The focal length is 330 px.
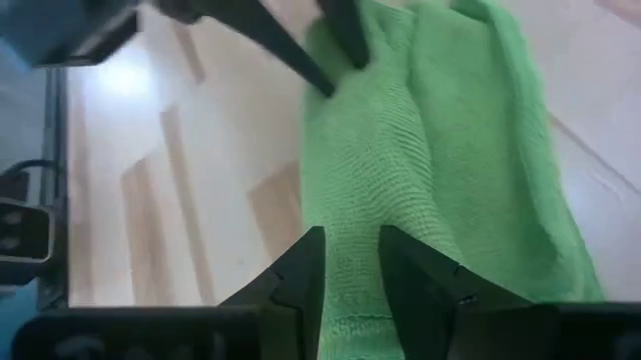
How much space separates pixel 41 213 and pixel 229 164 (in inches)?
5.40

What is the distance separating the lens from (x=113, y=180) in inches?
9.63

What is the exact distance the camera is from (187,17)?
6.23 inches

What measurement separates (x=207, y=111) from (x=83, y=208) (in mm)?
126

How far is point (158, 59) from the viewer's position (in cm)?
28.1

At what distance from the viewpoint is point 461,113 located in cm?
15.0

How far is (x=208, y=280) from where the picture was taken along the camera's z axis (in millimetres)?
176

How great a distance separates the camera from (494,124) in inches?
5.64

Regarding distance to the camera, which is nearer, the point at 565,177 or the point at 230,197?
the point at 565,177

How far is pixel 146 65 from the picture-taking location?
28.5 centimetres

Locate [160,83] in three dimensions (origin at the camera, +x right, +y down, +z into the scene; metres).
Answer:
(-0.132, -0.080, 0.265)

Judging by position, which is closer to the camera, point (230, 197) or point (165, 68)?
point (230, 197)

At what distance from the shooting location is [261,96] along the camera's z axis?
209 millimetres

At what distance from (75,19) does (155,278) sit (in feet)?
0.45

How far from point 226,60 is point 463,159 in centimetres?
18.1

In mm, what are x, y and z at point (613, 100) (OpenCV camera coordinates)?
(112, -31, 124)

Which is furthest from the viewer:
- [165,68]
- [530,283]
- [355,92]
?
[165,68]
